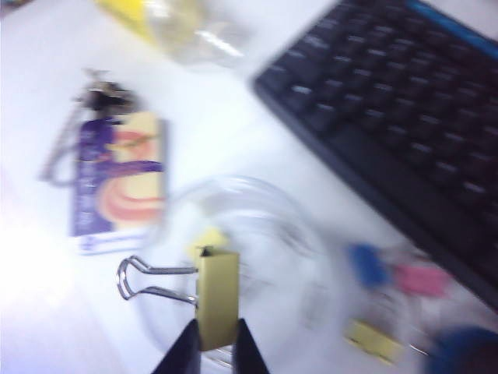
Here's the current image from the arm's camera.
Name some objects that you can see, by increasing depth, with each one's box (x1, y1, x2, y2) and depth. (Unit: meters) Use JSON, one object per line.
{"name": "dark blue round object", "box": [426, 326, 498, 374], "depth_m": 0.182}
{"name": "pink binder clip", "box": [395, 264, 451, 298], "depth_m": 0.213}
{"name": "clear glass bowl", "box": [133, 177, 337, 372], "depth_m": 0.230}
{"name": "black keyboard", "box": [255, 0, 498, 309], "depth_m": 0.248}
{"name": "purple and yellow card", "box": [72, 112, 164, 254], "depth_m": 0.266}
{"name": "clear plastic bag", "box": [96, 0, 244, 66], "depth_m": 0.284}

